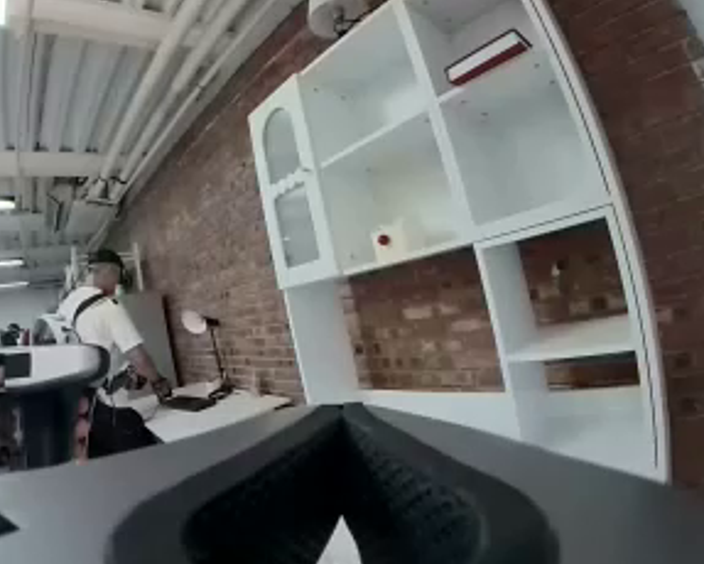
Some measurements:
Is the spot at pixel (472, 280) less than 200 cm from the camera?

Yes.

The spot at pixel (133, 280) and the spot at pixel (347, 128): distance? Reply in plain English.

A straight line from the spot at pixel (133, 280) to the spot at pixel (347, 128) would be 331 cm long.

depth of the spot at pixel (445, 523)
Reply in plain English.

In this image, the depth of the spot at pixel (445, 523) is roughly 7 cm.

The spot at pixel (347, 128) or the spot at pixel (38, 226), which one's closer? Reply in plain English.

Of the two, the spot at pixel (38, 226) and the spot at pixel (347, 128), the one nearest the camera is the spot at pixel (347, 128).

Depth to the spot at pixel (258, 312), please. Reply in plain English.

The distance between the lens and the spot at pixel (258, 312) is 196 cm.

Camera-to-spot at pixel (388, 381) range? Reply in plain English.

The depth at the spot at pixel (388, 381) is 139 cm.

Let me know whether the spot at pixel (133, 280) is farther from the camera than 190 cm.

Yes.

